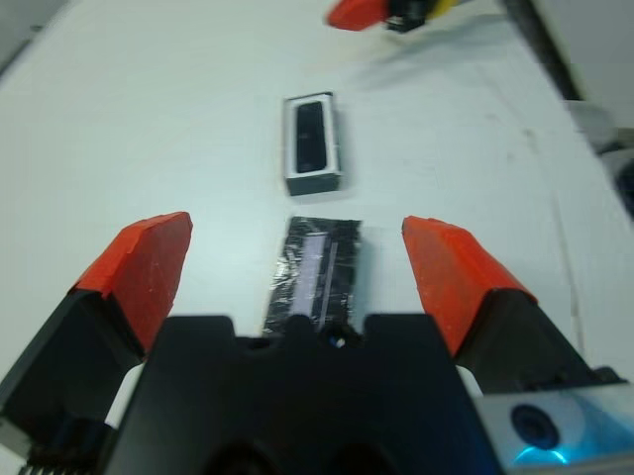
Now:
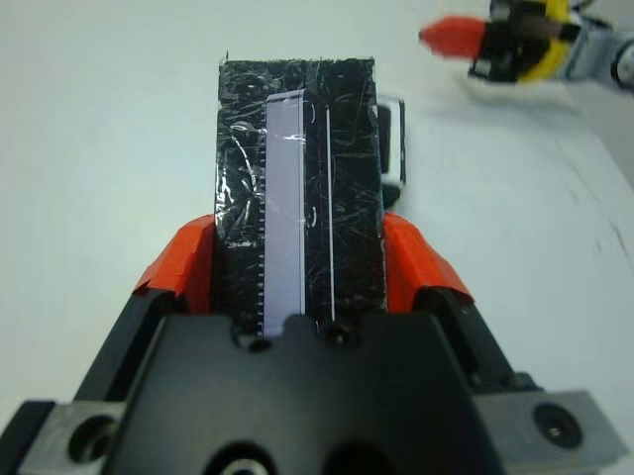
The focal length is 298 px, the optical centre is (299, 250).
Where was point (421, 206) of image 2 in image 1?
[364, 176]
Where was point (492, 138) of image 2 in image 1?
[419, 84]
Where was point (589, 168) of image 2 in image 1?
[510, 80]
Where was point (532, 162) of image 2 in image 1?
[455, 96]
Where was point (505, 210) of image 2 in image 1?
[432, 154]
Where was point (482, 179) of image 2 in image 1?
[412, 131]
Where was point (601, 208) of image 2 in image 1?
[518, 119]
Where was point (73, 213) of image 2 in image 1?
hidden
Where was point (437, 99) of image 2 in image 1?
[367, 61]
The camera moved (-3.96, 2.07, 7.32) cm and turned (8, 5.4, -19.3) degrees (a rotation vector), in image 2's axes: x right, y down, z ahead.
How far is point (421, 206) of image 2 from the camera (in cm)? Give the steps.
Same point in image 1: (364, 176)
Lens distortion: small
Corrected for the turn = (364, 176) rotated by (-8, -5.4, 19.3) degrees = (348, 239)
Disparity in x = 348 - 421 = -73 px
Pixels from centre = 348 - 299 = 49 px
Depth = (focal length × move right - pixels from centre × move ahead) / disparity = (298 × (-3.96) - 49 × 7.32) / (-73) = (-1180.08 - 358.68) / (-73) = -1538.76 / (-73) = 21.1 cm
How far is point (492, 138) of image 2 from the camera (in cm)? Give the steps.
Same point in image 1: (419, 84)
Lens distortion: small
Corrected for the turn = (419, 84) rotated by (-8, -5.4, 19.3) degrees = (419, 178)
Disparity in x = 419 - 492 = -73 px
Pixels from centre = 419 - 299 = 120 px
Depth = (focal length × move right - pixels from centre × move ahead) / disparity = (298 × (-3.96) - 120 × 7.32) / (-73) = (-1180.08 - 878.4) / (-73) = -2058.48 / (-73) = 28.2 cm
